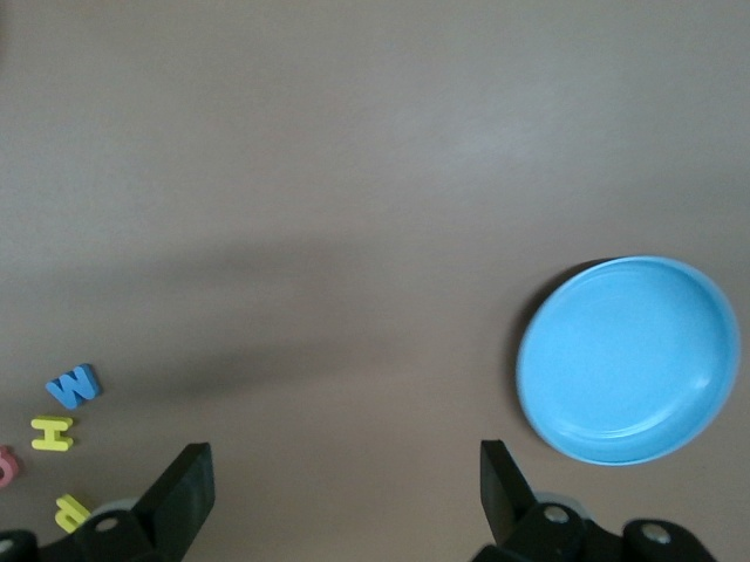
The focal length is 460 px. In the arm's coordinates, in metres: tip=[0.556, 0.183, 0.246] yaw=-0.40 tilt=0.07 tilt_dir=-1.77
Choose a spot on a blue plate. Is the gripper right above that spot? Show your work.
Blue plate: pixel (628, 356)
Going straight down, the gripper lands at: (359, 300)
Gap right in the image: about 0.250 m
Gap up in the image: about -0.057 m
Image right, in the arm's axes = (cos(yaw), sin(yaw)) = (cos(-0.40), sin(-0.40)) = (0.921, -0.389)
Image up, in the arm's axes = (-sin(yaw), cos(yaw)) = (0.389, 0.921)
Move = gap right * image right + gap up * image up = 0.250 * (0.921, -0.389) + (-0.057) * (0.389, 0.921) = (0.208, -0.150) m
Goal = tip + move = (0.556, 0.183) + (0.208, -0.150) = (0.764, 0.033) m
Length of the move = sqrt(0.208^2 + (-0.150)^2) = 0.256 m
Lined up (within 0.02 m)? 0.256 >= 0.02, so no
